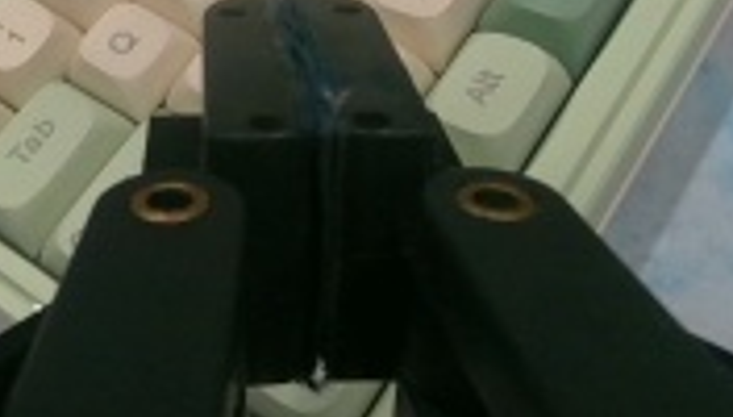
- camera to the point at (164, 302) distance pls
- ~6.6 centimeters.
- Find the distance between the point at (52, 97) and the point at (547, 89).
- ~7.9 centimeters.
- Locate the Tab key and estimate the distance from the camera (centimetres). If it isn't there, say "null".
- (27, 143), 14.1 centimeters
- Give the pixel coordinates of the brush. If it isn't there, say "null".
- null
